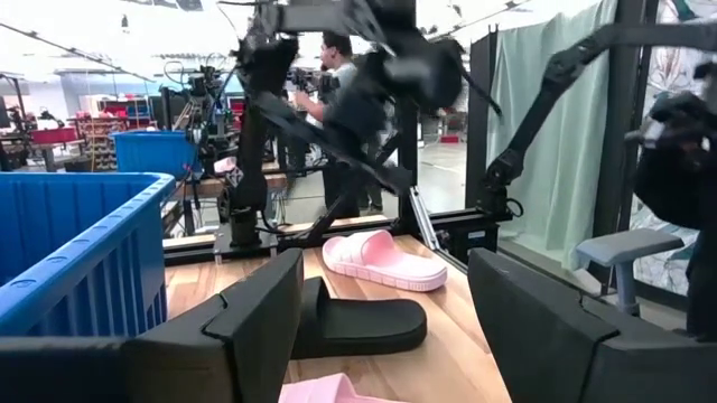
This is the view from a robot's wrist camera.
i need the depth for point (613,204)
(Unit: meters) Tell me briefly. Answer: Point (613,204) appears at a camera distance of 1.954 meters.
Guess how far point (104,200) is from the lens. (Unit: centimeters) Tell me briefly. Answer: Relative to the camera, point (104,200) sits at a depth of 46.9 centimeters.
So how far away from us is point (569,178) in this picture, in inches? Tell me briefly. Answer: The camera sees point (569,178) at a depth of 88.4 inches.
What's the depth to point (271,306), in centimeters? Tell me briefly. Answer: In this image, the depth of point (271,306) is roughly 7.5 centimeters.
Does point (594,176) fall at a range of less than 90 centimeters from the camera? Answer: No
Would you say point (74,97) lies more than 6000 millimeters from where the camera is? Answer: No
